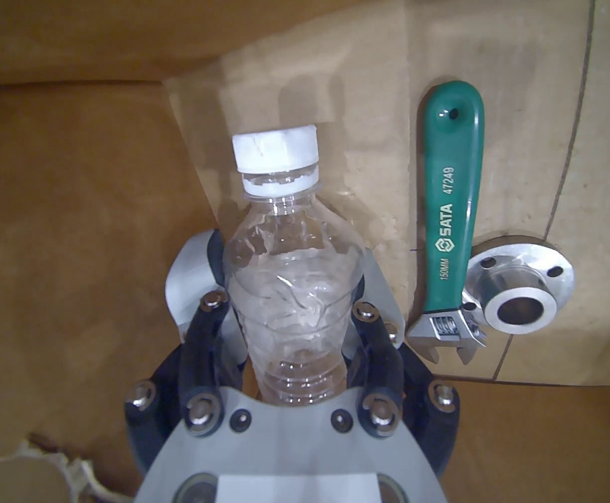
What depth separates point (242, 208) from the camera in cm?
15.4

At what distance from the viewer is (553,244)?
12.0 cm

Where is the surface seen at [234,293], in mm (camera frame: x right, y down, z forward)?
(-30, 18, 100)

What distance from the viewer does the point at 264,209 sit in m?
0.096

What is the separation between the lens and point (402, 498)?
0.149 feet

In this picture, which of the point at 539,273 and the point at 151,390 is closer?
the point at 151,390

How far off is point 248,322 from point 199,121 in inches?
4.55

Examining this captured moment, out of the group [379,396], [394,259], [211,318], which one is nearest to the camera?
[379,396]

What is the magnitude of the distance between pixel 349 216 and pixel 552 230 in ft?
0.334

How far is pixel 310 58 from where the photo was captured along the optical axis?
0.342ft

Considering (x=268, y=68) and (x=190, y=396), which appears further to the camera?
(x=268, y=68)

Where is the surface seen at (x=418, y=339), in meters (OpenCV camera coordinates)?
(0.077, 0.060, 0.162)

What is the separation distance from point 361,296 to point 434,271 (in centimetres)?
5.9

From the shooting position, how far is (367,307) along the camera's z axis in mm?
94

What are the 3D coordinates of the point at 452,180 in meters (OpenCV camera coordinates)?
(0.068, -0.033, 0.111)

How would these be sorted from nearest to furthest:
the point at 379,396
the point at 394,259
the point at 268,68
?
the point at 379,396 < the point at 268,68 < the point at 394,259

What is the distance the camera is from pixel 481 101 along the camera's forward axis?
0.095 m

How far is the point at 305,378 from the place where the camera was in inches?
4.21

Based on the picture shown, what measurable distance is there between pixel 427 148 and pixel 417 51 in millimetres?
39

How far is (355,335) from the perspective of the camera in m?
0.089

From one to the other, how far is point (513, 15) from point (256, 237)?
5.10 inches

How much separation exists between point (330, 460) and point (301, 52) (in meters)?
0.146

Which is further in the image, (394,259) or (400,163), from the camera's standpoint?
(394,259)
